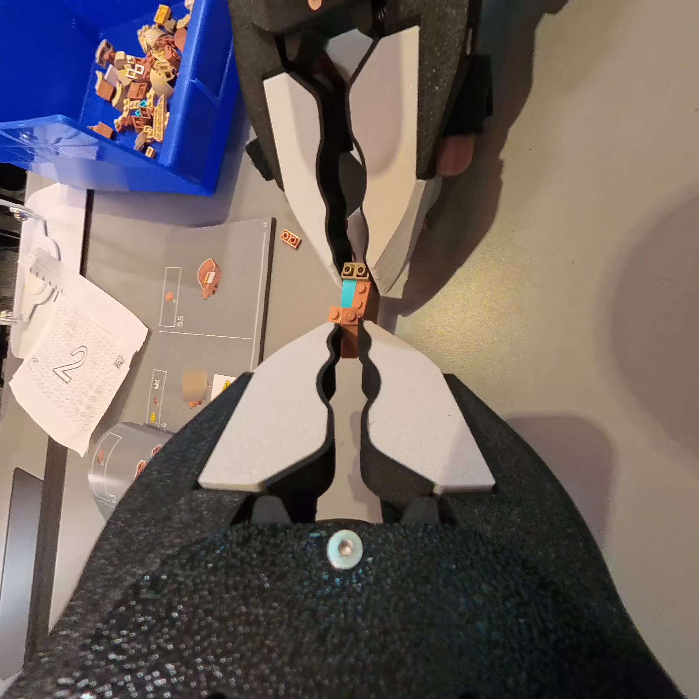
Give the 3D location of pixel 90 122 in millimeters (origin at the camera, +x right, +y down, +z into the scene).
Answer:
(-304, -266, 344)

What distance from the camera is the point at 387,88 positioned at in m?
0.10

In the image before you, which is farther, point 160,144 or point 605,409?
point 160,144

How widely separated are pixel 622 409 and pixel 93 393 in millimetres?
407

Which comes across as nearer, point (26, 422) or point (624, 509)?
point (624, 509)

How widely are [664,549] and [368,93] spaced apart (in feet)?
0.71

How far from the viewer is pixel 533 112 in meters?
0.16

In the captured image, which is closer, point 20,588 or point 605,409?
point 605,409

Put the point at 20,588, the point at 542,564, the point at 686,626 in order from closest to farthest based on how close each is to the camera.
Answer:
the point at 542,564, the point at 686,626, the point at 20,588

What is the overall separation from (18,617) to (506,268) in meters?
0.64

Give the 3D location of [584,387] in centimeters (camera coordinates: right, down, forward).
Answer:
(11.2, 1.8, 14.0)

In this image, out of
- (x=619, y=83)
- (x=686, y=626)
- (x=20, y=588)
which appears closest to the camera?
(x=686, y=626)

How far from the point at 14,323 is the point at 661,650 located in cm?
62.8

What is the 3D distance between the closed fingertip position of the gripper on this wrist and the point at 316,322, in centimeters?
6.7

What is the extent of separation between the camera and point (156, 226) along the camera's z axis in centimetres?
28.8

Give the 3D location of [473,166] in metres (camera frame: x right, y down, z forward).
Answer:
(0.071, -0.104, 0.167)

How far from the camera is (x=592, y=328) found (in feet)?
0.46

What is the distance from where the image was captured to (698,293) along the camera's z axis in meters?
0.12

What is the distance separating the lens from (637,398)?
132mm

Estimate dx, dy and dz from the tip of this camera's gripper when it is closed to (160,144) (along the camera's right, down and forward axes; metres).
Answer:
(-0.185, -0.190, 0.145)

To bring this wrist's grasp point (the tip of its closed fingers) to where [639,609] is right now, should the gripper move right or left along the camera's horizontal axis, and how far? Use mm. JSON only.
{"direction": "right", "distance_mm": 126}

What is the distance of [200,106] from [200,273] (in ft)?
0.39

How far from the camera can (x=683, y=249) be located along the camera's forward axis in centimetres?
12.8

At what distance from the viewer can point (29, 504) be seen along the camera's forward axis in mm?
361

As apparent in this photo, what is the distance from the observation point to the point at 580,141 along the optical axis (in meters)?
0.15

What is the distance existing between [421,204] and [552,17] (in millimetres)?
146

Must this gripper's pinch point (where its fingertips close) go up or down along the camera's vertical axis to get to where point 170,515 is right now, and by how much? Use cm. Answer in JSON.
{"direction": "down", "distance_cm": 4.3}
